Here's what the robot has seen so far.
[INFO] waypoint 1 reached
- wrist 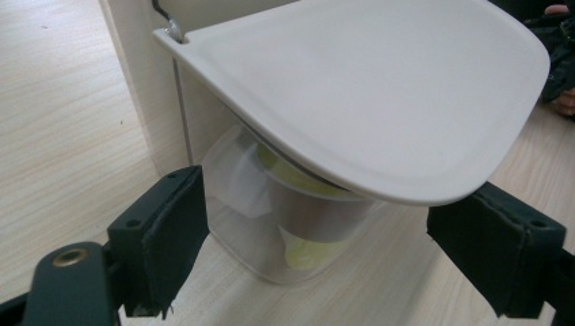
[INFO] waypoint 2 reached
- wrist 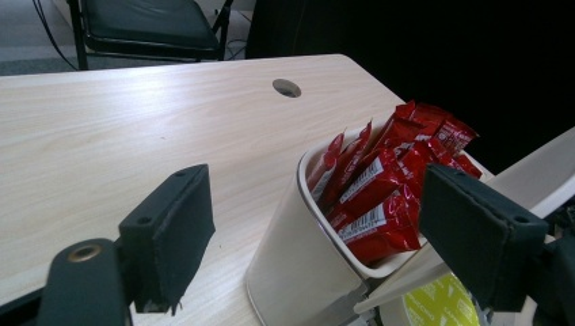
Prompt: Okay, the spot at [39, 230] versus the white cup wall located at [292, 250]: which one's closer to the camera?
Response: white cup wall located at [292, 250]

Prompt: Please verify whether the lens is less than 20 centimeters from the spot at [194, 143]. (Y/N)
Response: N.

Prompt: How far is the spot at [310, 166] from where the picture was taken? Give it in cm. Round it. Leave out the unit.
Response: 16

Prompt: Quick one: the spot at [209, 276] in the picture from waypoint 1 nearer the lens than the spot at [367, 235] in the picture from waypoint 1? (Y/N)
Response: Y.

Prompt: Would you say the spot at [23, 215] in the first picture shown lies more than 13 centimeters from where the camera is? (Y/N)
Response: Y.

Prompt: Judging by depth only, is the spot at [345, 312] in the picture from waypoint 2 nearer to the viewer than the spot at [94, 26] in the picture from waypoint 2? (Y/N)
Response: Y.

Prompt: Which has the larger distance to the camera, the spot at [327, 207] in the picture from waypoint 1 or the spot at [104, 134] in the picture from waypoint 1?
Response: spot at [104, 134] in the picture from waypoint 1

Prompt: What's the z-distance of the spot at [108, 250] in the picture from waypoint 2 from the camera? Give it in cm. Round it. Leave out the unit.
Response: 6

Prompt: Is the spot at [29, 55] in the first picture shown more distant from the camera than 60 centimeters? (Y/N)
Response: N.

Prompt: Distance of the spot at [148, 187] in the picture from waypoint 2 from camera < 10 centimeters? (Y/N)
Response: N.

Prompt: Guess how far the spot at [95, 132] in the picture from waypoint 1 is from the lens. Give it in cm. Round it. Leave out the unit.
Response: 20

